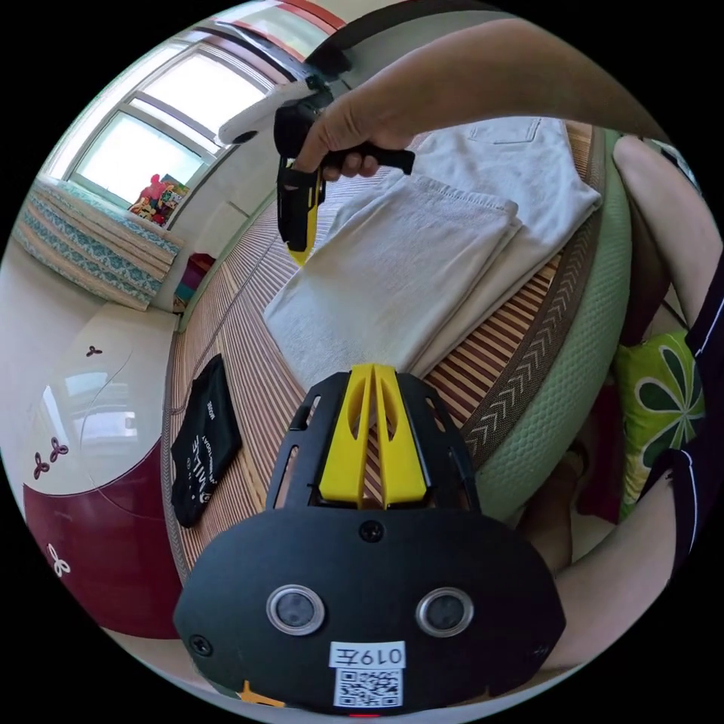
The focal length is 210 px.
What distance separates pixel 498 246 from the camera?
221 millimetres

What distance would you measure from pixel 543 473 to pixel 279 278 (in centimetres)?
73.3

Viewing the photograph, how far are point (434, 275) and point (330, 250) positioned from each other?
0.683 ft

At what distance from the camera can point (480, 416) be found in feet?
0.724

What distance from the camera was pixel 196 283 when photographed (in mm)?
1675

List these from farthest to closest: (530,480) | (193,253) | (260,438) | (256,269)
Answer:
(193,253), (256,269), (260,438), (530,480)

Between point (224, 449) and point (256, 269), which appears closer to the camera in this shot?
point (224, 449)

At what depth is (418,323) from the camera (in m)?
0.239

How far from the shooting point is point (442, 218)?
0.269 metres

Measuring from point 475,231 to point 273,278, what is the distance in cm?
58.8

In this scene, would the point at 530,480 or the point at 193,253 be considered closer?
the point at 530,480

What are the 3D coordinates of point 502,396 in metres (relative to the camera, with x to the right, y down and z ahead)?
(0.158, 0.035, 0.214)

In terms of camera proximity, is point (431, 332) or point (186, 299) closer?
point (431, 332)

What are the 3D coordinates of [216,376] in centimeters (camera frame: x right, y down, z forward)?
(-49.6, 3.5, 59.4)

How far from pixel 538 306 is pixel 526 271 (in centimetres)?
4.8

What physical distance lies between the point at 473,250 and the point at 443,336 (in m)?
0.123

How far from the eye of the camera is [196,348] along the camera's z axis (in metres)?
0.976

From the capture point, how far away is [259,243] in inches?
35.82

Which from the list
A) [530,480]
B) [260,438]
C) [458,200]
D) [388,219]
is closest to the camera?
[530,480]

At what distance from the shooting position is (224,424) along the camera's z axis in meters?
0.468

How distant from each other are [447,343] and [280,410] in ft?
1.061

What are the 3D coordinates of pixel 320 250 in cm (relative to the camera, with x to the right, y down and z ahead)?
(-8.7, -21.5, 35.5)

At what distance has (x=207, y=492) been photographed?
0.451 meters
